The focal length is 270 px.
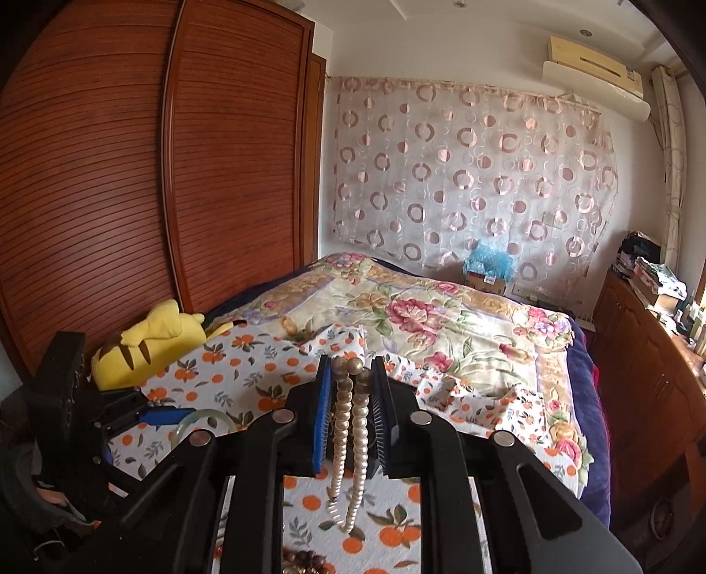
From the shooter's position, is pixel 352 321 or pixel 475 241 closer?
pixel 352 321

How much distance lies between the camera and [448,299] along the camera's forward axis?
49.96 inches

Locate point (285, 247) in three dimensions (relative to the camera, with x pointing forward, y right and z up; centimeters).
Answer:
(136.3, -33.9, 25.8)

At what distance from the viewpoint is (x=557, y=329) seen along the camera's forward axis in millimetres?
1028

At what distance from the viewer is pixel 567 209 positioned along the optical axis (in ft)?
4.492

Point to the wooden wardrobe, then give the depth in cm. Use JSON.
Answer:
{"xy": [133, 177], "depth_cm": 59.2}

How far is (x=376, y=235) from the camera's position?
222.6cm

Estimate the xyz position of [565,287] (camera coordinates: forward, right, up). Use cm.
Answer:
(155.2, 158.7, 7.9)

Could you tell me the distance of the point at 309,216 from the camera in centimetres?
226.7

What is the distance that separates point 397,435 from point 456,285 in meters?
1.410

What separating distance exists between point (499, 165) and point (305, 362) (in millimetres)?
1868

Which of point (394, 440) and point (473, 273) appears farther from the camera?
point (473, 273)

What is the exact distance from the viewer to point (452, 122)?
1554mm

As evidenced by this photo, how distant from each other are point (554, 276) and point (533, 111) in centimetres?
120.3

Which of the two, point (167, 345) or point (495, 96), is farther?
point (495, 96)

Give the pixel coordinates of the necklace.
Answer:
(353, 419)

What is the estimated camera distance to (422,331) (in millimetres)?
1040

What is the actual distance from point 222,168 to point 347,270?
0.814 meters

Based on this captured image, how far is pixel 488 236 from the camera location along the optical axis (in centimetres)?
180.3

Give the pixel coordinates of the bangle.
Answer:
[194,419]
